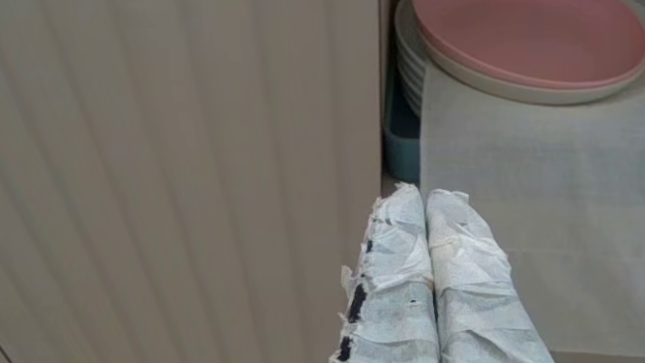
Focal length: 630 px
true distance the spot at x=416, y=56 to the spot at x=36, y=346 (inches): 18.9
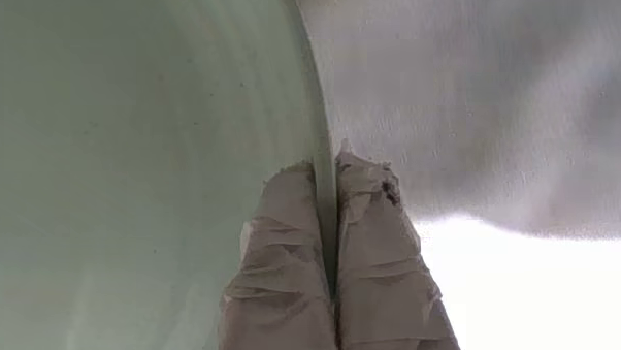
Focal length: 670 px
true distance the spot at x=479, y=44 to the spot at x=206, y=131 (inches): 2.5
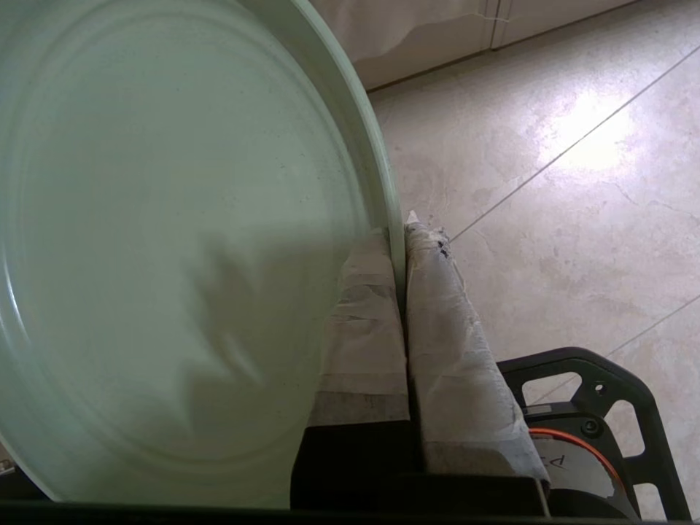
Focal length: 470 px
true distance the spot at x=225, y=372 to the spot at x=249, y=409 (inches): 0.6
